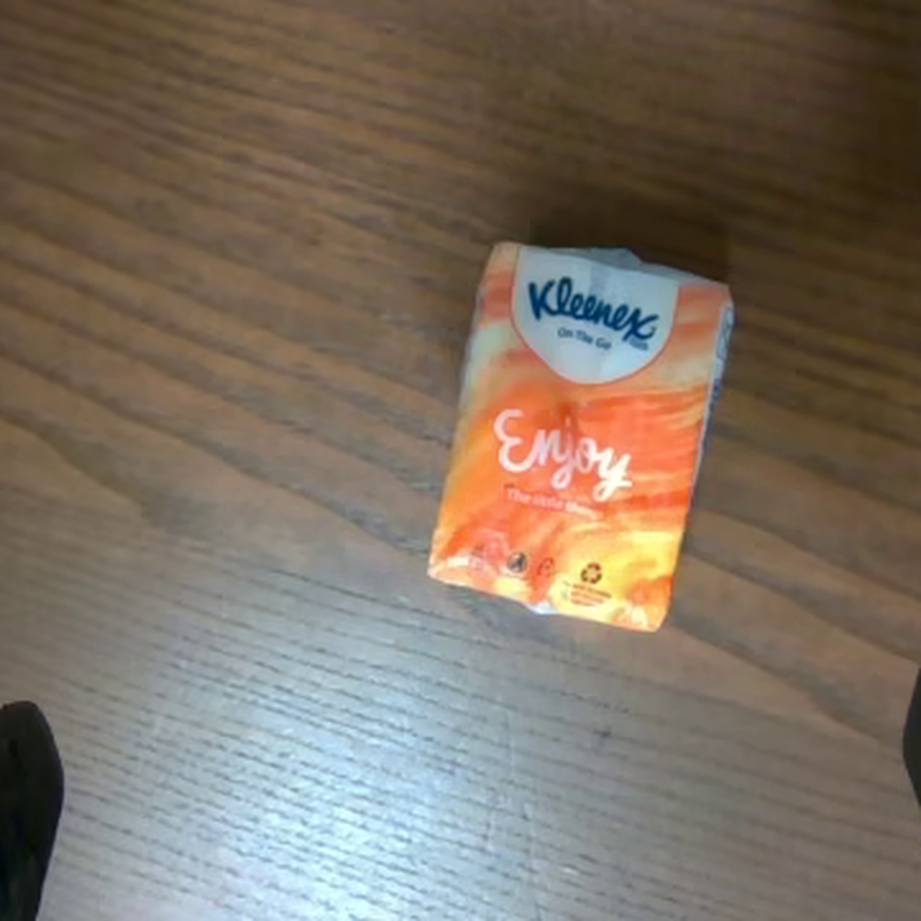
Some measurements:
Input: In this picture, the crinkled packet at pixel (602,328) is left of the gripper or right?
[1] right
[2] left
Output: 1
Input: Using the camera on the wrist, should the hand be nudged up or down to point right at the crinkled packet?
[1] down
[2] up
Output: 2
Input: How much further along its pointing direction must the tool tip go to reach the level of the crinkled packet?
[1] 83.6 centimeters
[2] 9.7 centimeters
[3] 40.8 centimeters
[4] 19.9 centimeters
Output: 2
